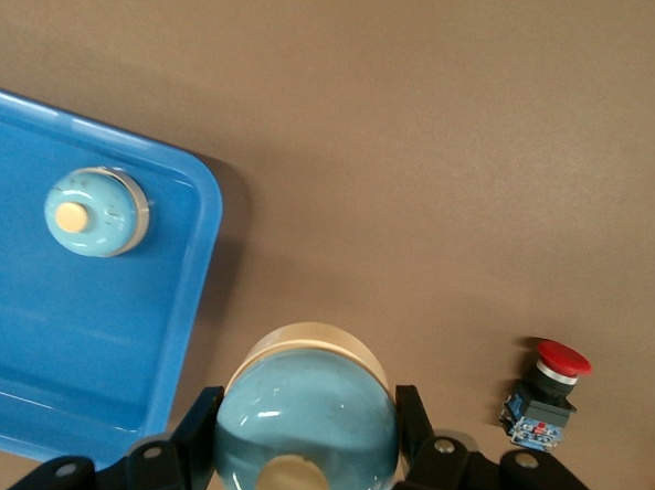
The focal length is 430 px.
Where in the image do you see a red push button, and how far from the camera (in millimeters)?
[547,393], 306 millimeters

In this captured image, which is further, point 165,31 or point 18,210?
point 18,210

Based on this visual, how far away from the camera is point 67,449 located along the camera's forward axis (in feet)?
1.092

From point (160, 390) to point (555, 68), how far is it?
0.358 metres

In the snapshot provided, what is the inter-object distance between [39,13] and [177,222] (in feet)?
0.550

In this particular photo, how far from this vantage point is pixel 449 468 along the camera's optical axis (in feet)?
0.333

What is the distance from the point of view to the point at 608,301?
1.033 feet

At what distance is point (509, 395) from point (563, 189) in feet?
0.535

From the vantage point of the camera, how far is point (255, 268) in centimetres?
32.4

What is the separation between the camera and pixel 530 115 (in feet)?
0.959

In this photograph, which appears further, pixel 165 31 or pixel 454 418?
pixel 454 418

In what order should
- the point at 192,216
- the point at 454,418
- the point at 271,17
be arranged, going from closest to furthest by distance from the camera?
the point at 271,17 < the point at 192,216 < the point at 454,418

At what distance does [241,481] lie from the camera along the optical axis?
0.119 meters

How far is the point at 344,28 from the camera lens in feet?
0.944

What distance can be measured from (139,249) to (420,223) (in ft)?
0.687

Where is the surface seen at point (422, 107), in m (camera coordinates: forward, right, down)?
(0.295, 0.066, -0.095)

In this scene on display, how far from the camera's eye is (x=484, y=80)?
29.0 centimetres

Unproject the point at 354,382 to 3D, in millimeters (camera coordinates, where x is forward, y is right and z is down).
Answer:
(124, 8, 40)
